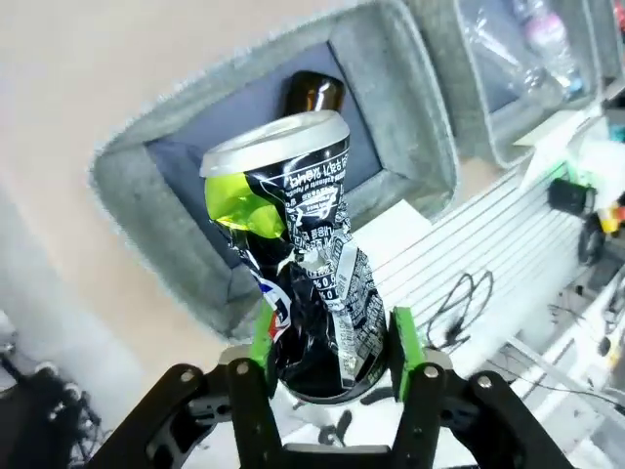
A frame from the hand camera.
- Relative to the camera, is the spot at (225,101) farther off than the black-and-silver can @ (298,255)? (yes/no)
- Yes.
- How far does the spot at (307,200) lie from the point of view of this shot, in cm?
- 11.1 centimeters.
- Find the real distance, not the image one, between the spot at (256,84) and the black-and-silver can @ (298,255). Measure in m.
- 0.270 meters.
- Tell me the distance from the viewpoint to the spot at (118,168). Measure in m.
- 0.268 meters.
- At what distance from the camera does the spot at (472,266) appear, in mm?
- 692 millimeters.
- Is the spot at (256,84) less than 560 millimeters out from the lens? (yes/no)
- Yes.
